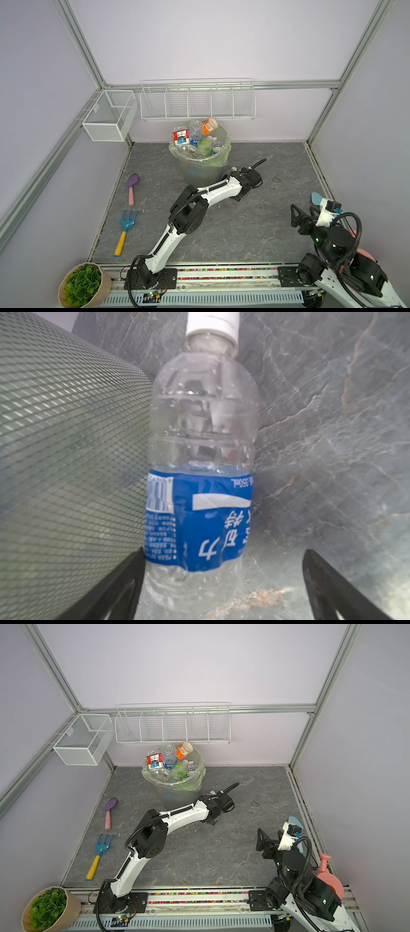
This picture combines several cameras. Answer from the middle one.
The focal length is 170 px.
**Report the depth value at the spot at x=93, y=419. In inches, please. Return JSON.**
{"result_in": 4.3}

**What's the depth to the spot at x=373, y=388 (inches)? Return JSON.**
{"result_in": 3.2}

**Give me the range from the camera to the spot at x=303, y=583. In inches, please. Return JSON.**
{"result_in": 4.3}

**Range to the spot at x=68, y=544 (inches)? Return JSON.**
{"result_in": 3.8}

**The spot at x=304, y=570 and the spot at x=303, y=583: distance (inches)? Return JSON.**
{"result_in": 1.1}

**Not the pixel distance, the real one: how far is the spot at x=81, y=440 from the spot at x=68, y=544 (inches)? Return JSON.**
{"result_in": 2.0}

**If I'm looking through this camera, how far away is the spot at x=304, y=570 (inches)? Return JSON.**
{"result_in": 3.5}

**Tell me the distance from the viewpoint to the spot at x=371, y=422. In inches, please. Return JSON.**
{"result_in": 3.3}

